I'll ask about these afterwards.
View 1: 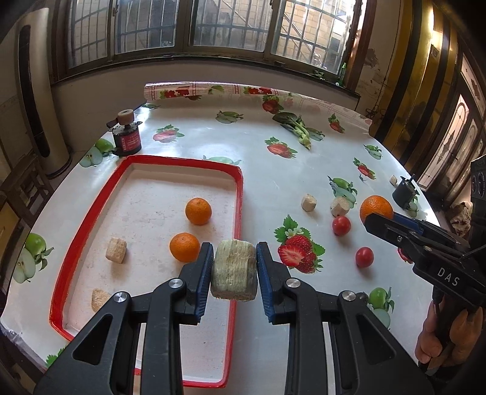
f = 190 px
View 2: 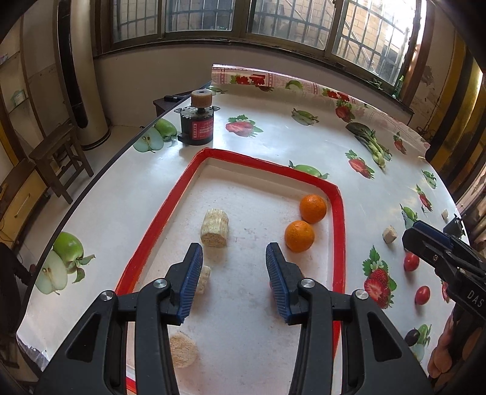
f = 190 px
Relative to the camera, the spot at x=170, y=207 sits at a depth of 20.2 centimetres.
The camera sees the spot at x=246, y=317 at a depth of 15.4 centimetres.
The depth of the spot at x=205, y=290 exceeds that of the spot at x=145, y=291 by 9.9 centimetres.
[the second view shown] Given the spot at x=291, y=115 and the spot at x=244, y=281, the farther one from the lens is the spot at x=291, y=115.
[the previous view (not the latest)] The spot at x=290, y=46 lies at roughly 104.4 centimetres from the camera.
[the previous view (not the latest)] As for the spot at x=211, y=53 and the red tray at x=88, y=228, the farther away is the spot at x=211, y=53.
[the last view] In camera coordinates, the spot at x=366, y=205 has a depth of 26.4 centimetres.
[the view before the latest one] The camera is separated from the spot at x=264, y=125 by 50.3 centimetres.
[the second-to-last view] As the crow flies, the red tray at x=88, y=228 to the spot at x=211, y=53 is 139.7 centimetres.
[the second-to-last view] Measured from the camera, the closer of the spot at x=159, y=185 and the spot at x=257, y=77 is the spot at x=159, y=185.
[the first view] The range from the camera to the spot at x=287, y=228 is 26.6 centimetres.
